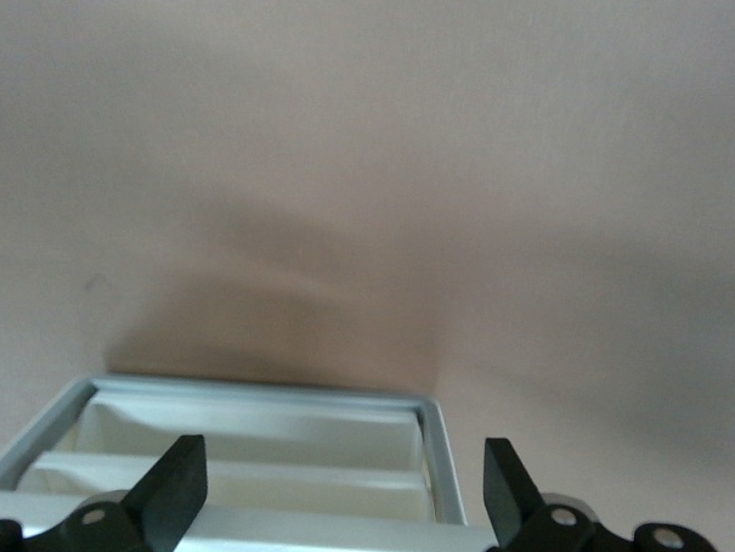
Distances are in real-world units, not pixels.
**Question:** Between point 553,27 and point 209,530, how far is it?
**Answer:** distance from point 209,530 to point 553,27 is roughly 0.313 metres

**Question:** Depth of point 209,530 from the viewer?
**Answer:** Point 209,530 has a depth from the camera of 0.182 metres.

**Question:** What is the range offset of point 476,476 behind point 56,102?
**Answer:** Compared with point 56,102, point 476,476 is farther from the lens by 0.113 metres.

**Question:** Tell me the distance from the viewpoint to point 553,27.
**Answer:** Point 553,27 appears at a camera distance of 0.275 metres.

